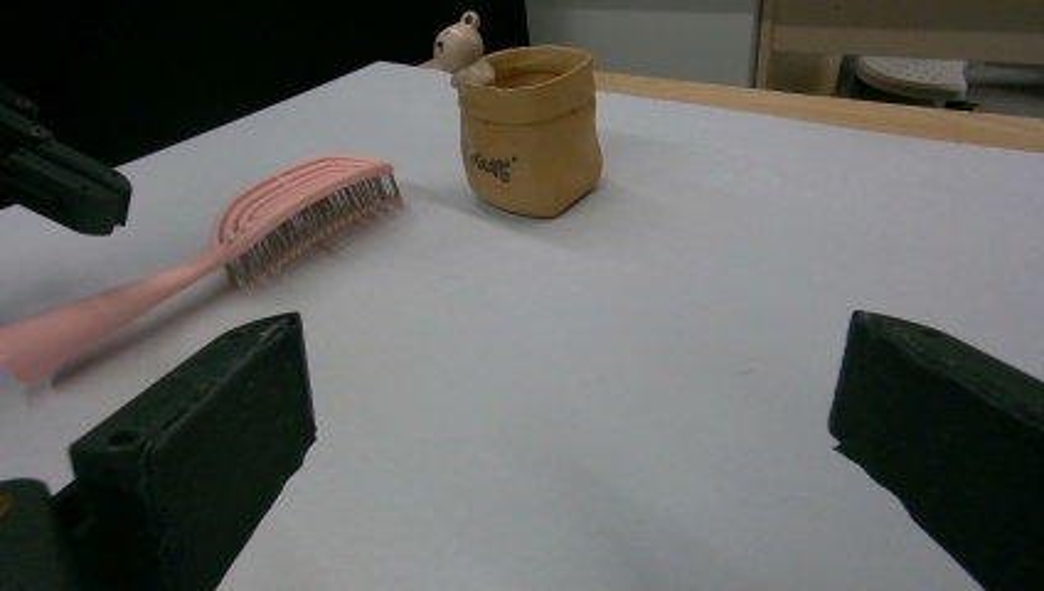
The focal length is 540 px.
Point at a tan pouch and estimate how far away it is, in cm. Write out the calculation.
Pixel: (530, 153)
Opposite edges: (460, 135), (593, 128)
Apparent size = sqrt((593 - 460)^2 + (135 - 128)^2) = 133 px
True size: about 7.5 cm
Depth = focal length * true size / apparent size = 540 * 7.5 / 133 = 30.5 cm
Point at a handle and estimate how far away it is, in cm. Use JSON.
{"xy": [45, 338], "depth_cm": 25.4}
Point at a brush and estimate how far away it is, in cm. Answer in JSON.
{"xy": [331, 190], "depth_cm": 30.8}
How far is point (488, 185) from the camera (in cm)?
31.2
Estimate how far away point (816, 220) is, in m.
0.27
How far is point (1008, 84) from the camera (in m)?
1.59
